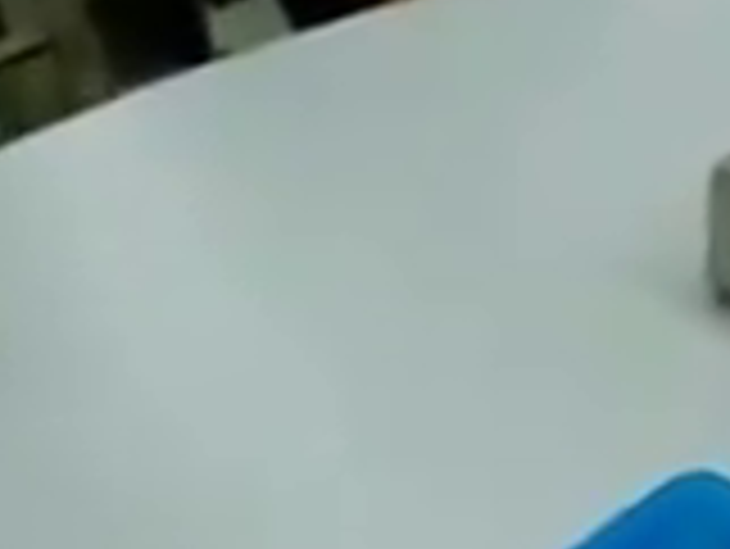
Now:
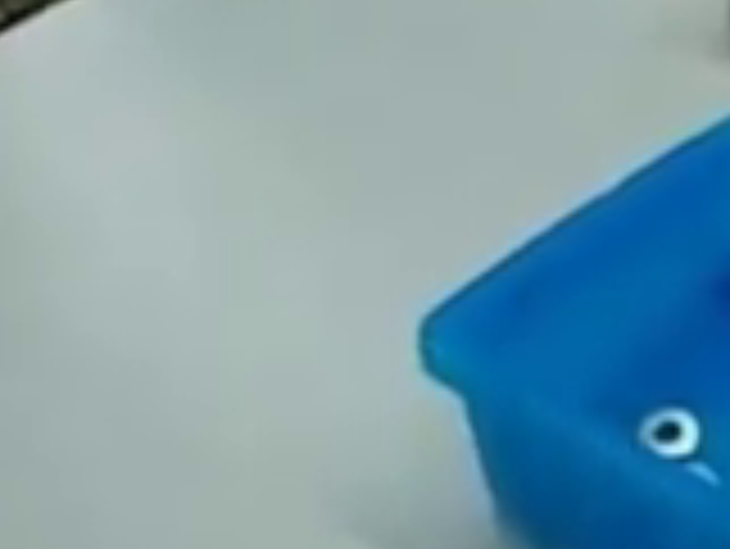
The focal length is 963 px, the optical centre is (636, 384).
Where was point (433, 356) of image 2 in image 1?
out of view
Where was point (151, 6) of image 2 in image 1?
[152, 149]
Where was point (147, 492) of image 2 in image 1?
out of view
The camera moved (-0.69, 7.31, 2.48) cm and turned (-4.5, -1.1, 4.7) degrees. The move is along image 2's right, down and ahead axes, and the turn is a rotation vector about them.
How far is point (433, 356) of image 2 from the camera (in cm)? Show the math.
Same point in image 1: out of view, so can't triangulate
Estimated depth ~ 18.4 cm
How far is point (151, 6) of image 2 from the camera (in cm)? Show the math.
Same point in image 1: (152, 149)
Lens distortion: too large to triangulate
Estimated depth ~ 53.8 cm
